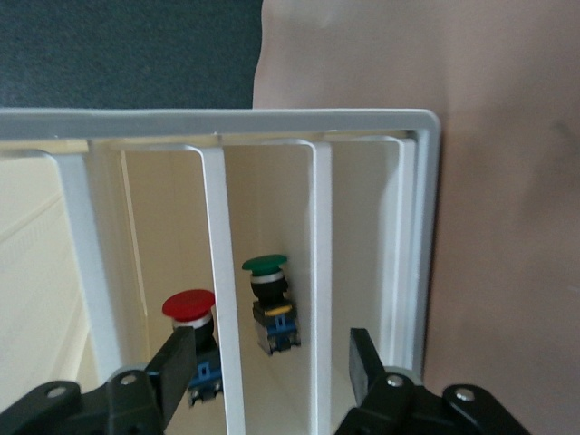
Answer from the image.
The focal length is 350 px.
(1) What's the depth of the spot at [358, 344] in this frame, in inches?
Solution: 5.5
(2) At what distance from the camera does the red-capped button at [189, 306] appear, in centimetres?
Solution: 27.0
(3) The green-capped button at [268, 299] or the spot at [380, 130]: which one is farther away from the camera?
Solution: green-capped button at [268, 299]
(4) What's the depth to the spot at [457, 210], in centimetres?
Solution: 23.6
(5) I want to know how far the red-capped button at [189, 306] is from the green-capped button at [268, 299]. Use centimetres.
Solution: 6.3
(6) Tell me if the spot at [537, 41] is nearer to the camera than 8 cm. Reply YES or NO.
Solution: NO
